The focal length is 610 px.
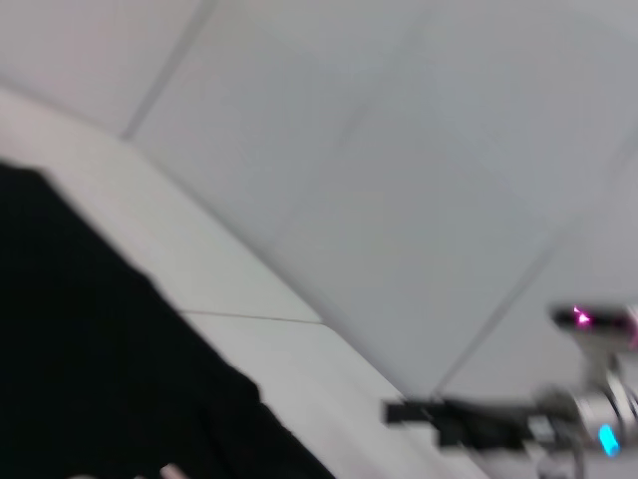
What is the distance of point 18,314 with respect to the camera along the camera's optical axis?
1.483ft

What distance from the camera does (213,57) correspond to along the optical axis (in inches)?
45.97

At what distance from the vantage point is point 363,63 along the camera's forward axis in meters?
1.053

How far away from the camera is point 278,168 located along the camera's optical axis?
1.099 metres

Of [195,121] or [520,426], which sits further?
[195,121]

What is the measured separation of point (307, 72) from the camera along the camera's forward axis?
1.094m

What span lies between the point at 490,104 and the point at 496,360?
0.397m

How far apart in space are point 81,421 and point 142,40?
894 mm

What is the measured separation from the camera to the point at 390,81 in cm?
103.1

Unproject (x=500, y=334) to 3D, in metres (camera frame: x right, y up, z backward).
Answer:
(0.282, -0.137, -0.912)

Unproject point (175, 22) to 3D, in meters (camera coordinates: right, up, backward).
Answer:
(-0.256, 0.415, -1.149)

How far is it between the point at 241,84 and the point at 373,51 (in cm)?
25.7

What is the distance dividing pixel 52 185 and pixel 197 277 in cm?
20.7

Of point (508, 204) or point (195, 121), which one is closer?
point (508, 204)

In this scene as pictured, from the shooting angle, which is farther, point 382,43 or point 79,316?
point 382,43

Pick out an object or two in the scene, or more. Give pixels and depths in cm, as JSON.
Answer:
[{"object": "dark cloth", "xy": [91, 379], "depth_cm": 43.9}]

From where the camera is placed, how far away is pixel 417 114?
39.61 inches

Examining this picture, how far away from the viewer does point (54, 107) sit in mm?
1084
